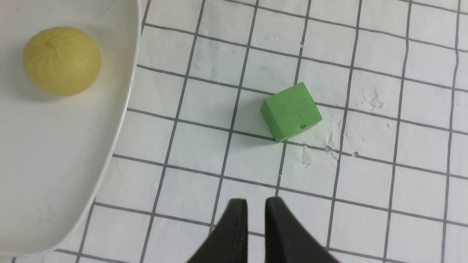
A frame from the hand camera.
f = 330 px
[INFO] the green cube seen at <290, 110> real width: 4 centimeters
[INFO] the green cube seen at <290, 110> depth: 26 centimeters
